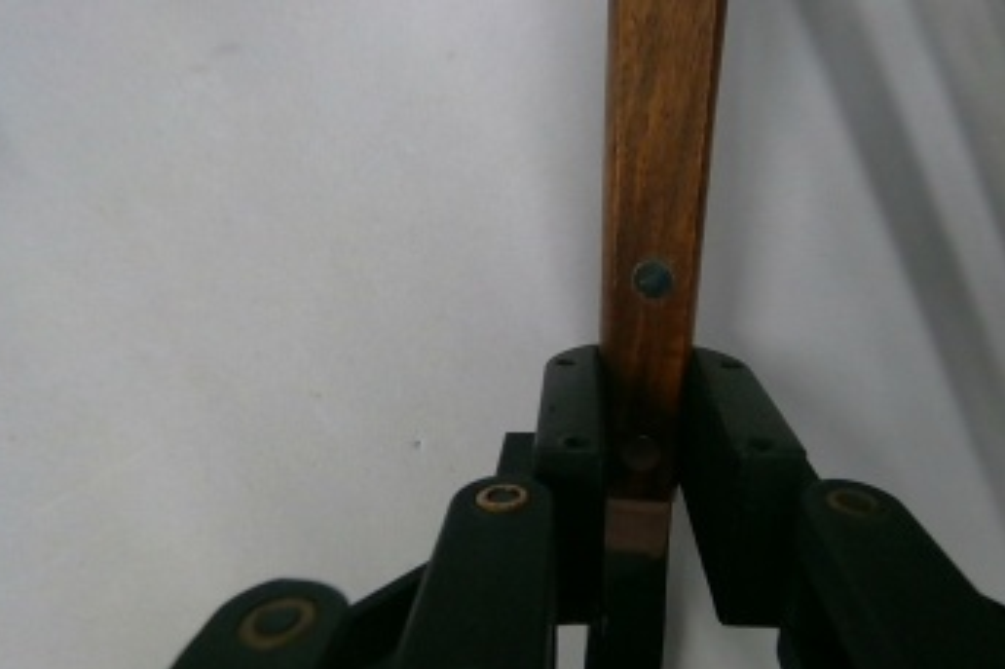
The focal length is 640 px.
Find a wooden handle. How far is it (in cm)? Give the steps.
Position in the image: (667, 33)
Opposite edges: (605, 246), (698, 251)
Span in the image = sqrt((698 - 605)^2 + (251 - 246)^2) = 93 px
Physical span: about 1.2 cm
Depth = focal length * physical span / span in the image = 640 * 1.2 / 93 = 8.3 cm
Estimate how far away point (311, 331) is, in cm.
12.2
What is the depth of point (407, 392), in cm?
12.3
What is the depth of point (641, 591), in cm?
9.1
